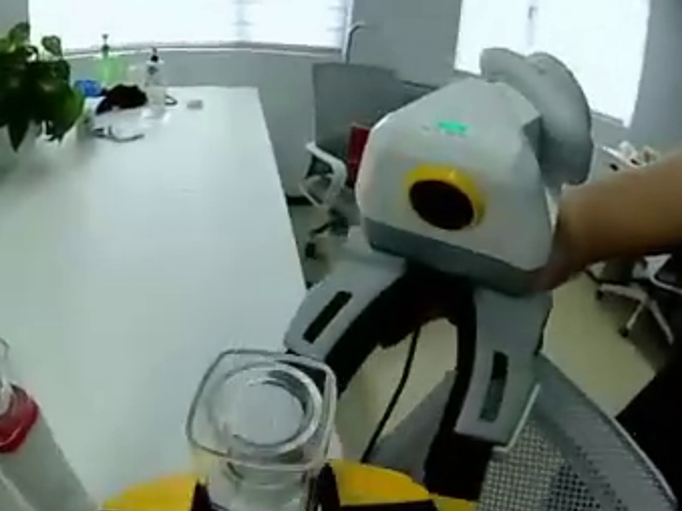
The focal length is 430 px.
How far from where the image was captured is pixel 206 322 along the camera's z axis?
17.00 inches

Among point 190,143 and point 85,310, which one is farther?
point 190,143

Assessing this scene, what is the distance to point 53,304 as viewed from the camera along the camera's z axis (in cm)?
40.4

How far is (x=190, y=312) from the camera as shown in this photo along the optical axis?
0.440 metres

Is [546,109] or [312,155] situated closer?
[546,109]

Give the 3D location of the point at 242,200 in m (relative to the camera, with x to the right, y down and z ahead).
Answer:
(-0.167, -0.095, 0.710)

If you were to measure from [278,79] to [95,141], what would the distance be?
150.1 centimetres

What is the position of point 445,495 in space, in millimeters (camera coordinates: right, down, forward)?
(42, 86, 135)

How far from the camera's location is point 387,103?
182.2 cm

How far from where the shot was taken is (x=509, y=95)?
0.132 metres

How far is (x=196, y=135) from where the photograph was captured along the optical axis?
3.344 feet

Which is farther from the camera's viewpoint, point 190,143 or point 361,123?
point 361,123

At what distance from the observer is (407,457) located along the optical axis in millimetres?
275

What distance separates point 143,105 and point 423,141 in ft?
4.800

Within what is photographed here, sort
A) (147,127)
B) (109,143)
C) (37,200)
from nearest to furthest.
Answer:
(37,200) < (109,143) < (147,127)

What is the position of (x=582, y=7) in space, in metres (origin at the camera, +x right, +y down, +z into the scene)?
(1.841, -1.763, 2.327)

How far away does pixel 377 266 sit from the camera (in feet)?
0.596

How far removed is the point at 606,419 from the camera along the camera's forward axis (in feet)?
0.617

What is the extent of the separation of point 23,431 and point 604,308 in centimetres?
261.0

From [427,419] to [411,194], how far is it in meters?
0.192

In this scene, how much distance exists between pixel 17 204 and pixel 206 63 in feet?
5.773

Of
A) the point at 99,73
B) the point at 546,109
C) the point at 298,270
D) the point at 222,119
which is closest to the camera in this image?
the point at 546,109

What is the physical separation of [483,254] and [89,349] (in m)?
0.379
